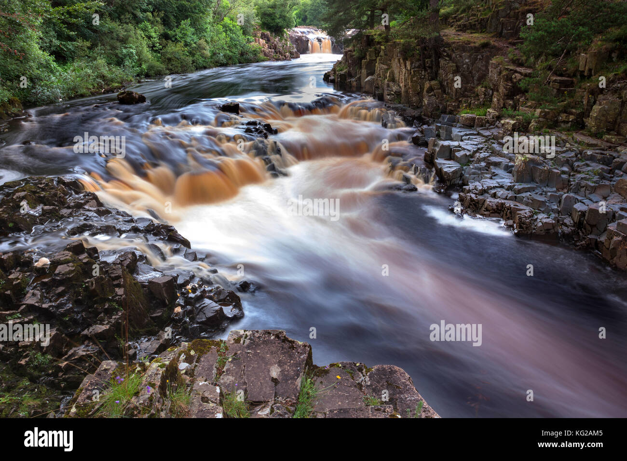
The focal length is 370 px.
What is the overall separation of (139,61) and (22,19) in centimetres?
1339

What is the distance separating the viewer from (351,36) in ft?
75.4

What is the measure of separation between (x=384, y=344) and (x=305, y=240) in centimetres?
382

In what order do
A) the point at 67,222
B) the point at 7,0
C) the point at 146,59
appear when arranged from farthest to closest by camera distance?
the point at 146,59, the point at 7,0, the point at 67,222

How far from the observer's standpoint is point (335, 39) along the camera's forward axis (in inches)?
952

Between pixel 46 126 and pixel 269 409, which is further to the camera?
pixel 46 126

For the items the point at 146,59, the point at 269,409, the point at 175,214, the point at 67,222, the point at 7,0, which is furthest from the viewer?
the point at 146,59

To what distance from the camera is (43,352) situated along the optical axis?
417 cm

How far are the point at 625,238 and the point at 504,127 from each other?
230 inches

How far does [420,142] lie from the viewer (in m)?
14.0

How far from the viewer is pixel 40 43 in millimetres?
17750

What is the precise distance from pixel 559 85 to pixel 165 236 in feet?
40.8

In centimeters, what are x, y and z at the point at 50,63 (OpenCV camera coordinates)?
(-1202, -761, 1697)

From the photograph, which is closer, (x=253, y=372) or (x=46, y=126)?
(x=253, y=372)

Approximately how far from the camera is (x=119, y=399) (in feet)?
9.73

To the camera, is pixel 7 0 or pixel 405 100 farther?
pixel 405 100

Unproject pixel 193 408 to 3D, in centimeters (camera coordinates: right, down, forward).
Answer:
(-98, 146, 304)

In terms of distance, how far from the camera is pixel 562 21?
11.1m

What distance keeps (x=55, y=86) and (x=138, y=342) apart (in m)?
16.6

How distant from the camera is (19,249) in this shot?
5.79 metres

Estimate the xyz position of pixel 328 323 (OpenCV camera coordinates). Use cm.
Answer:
(26, 162, 644)

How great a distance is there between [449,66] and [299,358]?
15.7m

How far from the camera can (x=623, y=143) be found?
378 inches
